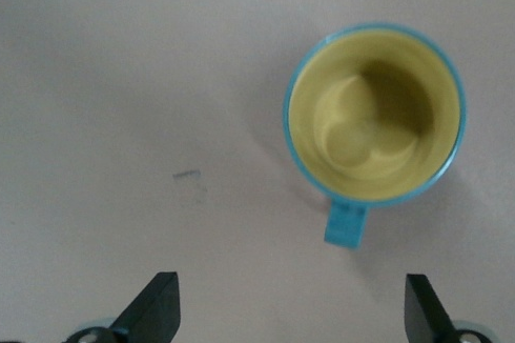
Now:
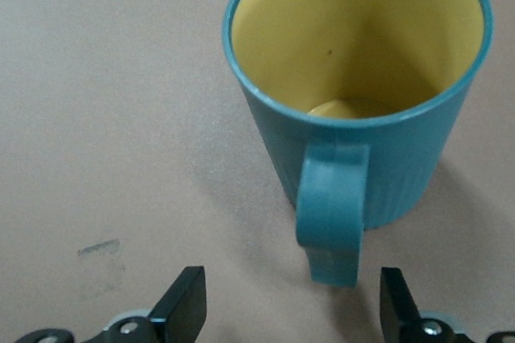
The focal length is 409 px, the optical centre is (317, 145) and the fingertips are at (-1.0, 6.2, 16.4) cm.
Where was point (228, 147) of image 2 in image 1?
[274, 102]
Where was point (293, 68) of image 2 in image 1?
[326, 74]
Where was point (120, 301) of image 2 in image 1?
[206, 211]
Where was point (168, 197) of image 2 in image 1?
[232, 142]
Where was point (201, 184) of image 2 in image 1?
[255, 133]
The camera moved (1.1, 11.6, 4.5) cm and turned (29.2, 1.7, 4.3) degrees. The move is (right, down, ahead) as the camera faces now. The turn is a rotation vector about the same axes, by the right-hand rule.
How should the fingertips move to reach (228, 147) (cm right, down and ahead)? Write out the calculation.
Same point in image 1: (274, 102)
Lens distortion: small
Corrected for the turn = (274, 102) rotated by (-29.2, -1.7, -4.3) degrees = (262, 325)
Parallax in y = 325 - 147 = 178 px
Pixels from centre = 325 - 145 = 180 px
Depth = (focal length × move down - pixels from centre × move ahead) / parallax = (409 × 11.6 - 180 × 4.5) / 178 = (4744.4 - 810) / 178 = 3934.4 / 178 = 22.1 cm
Right of the camera = (x - centre x) × depth / focal length = (228 - 317) × 22.1 / 409 = -4.8 cm
Down from the camera = (y - centre y) × depth / focal length = (147 - 145) × 22.1 / 409 = 0.1 cm
Offset = (right, down, depth) - fingertips = (-4.8, 0.1, 22.1) - (-1.0, 6.2, 16.4) = (-3.8, -6.1, 5.7) cm
Is that point where the fingertips would close? no
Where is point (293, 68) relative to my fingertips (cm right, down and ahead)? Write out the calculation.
Same point in image 1: (326, 74)
Lens distortion: small
Corrected for the turn = (326, 74) rotated by (-29.2, -1.7, -4.3) degrees = (316, 288)
Parallax in y = 288 - 68 = 220 px
Pixels from centre = 288 - 145 = 143 px
Depth = (focal length × move down - pixels from centre × move ahead) / parallax = (409 × 11.6 - 143 × 4.5) / 220 = (4744.4 - 643.5) / 220 = 4100.9 / 220 = 18.6 cm
Right of the camera = (x - centre x) × depth / focal length = (293 - 317) × 18.6 / 409 = -1.1 cm
Down from the camera = (y - centre y) × depth / focal length = (68 - 145) × 18.6 / 409 = -3.5 cm
Offset = (right, down, depth) - fingertips = (-1.1, -3.5, 18.6) - (-1.0, 6.2, 16.4) = (-0.1, -9.7, 2.2) cm
Is that point where the fingertips would close? no
